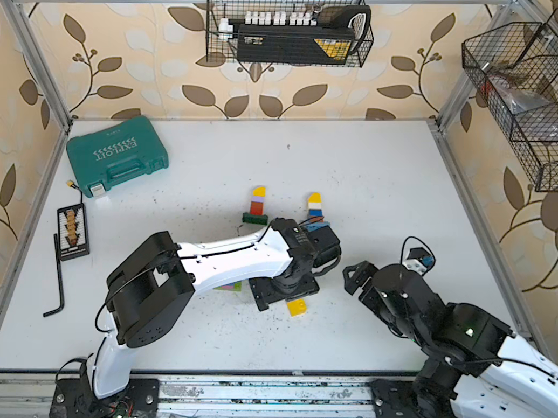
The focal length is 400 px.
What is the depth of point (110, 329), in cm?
54.2
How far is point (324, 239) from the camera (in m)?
0.678
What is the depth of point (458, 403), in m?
0.618
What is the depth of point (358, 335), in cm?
84.8
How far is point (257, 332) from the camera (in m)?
0.841
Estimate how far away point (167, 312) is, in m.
0.467
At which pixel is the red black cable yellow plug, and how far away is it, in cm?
(69, 182), 107.7 cm
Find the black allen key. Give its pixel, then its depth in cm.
(56, 238), 95.9 cm
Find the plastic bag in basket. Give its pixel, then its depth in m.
(518, 99), 0.742 m
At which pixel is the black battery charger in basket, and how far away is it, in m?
(333, 35), 0.828 m
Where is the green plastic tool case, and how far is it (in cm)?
(101, 159), 107.1 cm
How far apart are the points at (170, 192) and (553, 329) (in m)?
0.922
